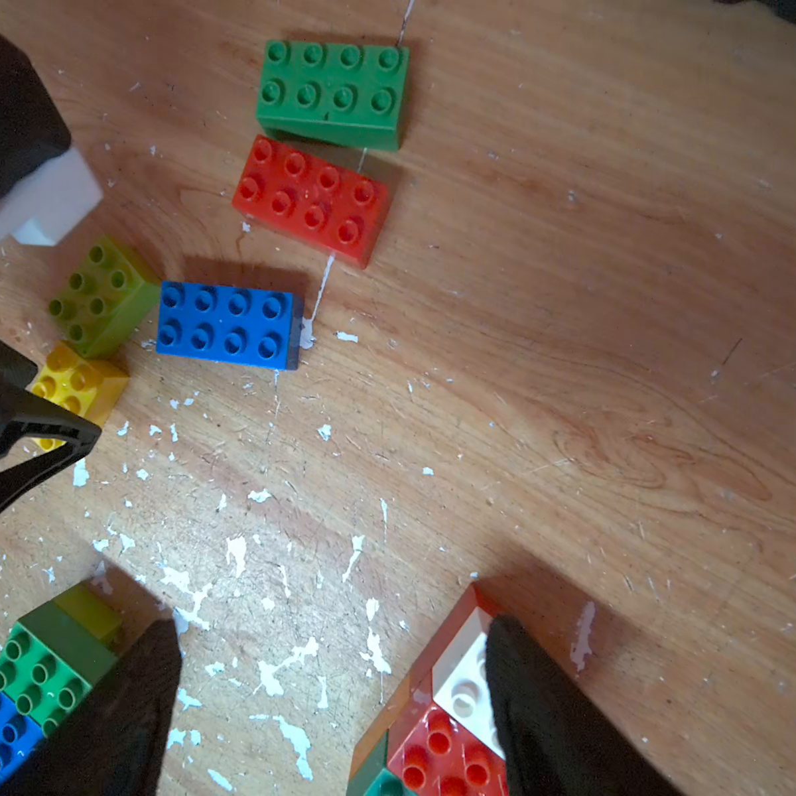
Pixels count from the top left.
### Which way does the blue brick located at (222, 324) travel if it's shoved outward, away from the photo's middle, left or right?
left

### Suppose the photo is turned upside down. Does the green brick located at (332, 89) end up nearer the top than the blue brick located at (222, 324)?
no

